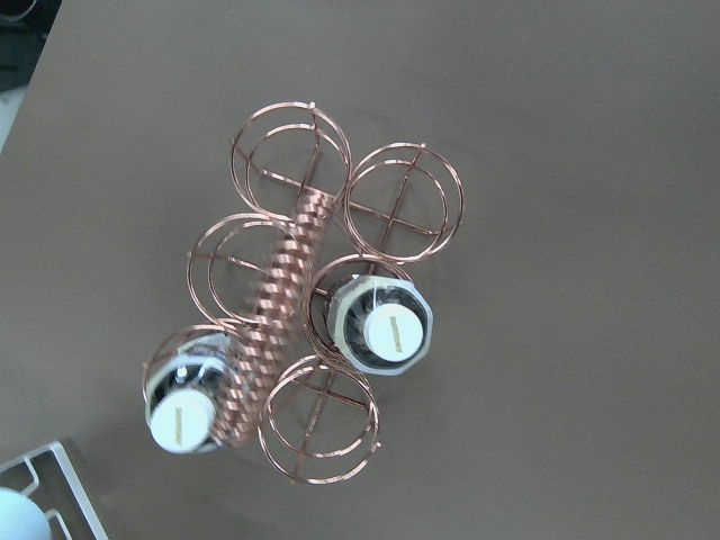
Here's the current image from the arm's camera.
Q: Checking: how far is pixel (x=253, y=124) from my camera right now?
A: 19.3 inches
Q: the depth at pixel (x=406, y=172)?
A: 19.4 inches
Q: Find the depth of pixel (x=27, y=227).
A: 19.1 inches
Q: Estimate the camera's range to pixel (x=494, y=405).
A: 19.5 inches
